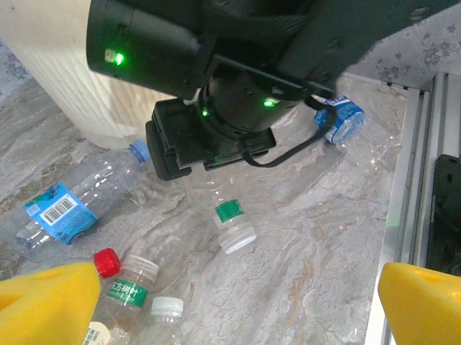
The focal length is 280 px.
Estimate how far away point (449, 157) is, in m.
0.417
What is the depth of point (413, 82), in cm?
57.3
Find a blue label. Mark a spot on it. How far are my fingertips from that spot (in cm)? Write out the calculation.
Where the fingertips would meet: pixel (237, 279), depth ≈ 9.3 cm
Blue label: pixel (56, 208), depth ≈ 32.8 cm
Ahead = object depth - fingertip depth = 32.8 - 9.3 = 23.5 cm
Right of the fingertips ≈ -20.9 cm
Down from the fingertips ≈ 0.7 cm
Straight-line distance = √(ahead² + right² + down²) = √(23.5² + (-20.9)² + 0.7²) = 31.5 cm
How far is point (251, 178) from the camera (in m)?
0.419
